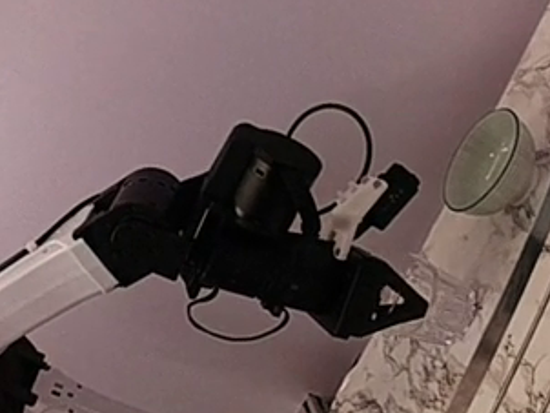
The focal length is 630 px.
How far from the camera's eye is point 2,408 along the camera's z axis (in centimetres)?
52.3

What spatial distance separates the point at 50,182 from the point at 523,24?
66.2 cm

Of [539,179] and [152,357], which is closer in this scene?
[539,179]

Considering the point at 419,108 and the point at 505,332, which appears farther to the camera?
the point at 419,108

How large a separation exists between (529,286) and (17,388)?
46.9 centimetres

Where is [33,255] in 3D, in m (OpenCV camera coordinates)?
(-0.196, 0.041, 0.484)

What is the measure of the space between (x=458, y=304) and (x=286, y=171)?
27.6cm

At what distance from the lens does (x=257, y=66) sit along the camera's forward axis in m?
0.760

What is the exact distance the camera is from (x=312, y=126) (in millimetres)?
779

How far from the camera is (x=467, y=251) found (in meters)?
0.640

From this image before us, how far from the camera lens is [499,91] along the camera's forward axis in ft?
2.644

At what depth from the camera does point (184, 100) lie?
2.476 feet

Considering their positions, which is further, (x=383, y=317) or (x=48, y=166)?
(x=48, y=166)

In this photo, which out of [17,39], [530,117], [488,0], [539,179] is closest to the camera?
[539,179]

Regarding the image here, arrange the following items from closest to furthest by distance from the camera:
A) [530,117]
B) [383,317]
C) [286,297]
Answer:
[286,297] < [383,317] < [530,117]

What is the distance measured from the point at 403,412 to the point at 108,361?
0.393 metres

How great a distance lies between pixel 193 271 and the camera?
0.472 m

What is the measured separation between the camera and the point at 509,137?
0.585 metres

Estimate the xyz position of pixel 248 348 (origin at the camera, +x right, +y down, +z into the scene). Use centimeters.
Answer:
(-3.7, 18.6, 81.5)

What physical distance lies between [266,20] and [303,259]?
383 mm

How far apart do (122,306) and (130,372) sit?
0.301 feet

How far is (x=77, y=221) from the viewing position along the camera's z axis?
47.6 cm

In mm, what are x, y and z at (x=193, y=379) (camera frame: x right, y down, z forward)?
(-111, 229, 813)
